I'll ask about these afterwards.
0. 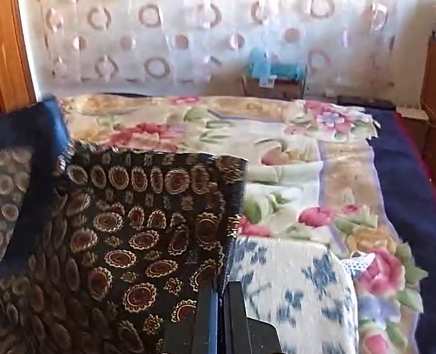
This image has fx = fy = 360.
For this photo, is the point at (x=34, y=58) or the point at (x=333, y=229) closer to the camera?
the point at (x=333, y=229)
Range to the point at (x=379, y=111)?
130 centimetres
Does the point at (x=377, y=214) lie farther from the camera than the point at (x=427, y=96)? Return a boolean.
false
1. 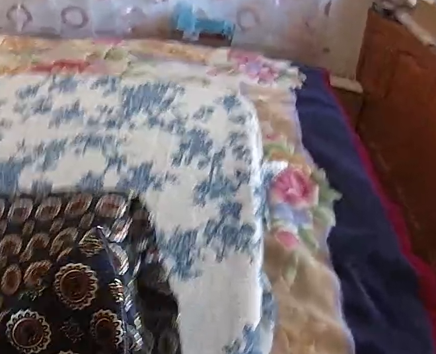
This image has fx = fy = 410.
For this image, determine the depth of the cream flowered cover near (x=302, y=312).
55 centimetres
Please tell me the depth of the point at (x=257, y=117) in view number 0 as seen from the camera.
124 centimetres
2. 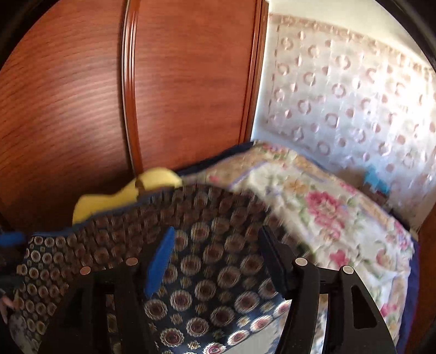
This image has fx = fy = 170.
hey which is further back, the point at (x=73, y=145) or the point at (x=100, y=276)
the point at (x=73, y=145)
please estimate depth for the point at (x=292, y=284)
6 centimetres
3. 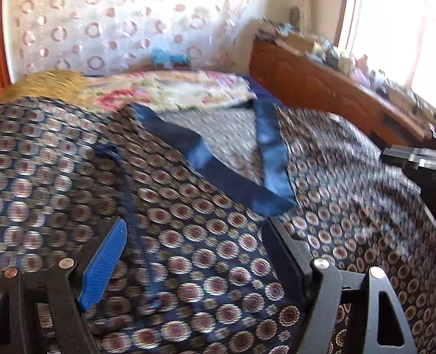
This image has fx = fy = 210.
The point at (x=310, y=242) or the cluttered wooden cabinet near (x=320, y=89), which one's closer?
the point at (x=310, y=242)
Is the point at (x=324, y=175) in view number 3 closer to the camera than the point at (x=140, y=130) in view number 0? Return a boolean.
true
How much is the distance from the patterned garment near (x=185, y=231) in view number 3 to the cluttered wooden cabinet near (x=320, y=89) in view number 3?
157 centimetres
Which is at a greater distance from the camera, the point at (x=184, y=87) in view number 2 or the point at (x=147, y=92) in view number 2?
the point at (x=184, y=87) in view number 2
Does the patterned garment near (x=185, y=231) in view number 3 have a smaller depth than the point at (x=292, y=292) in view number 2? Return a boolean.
false
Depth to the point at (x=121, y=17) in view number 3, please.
127 centimetres
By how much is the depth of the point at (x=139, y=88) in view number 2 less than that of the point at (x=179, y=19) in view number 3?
106 centimetres
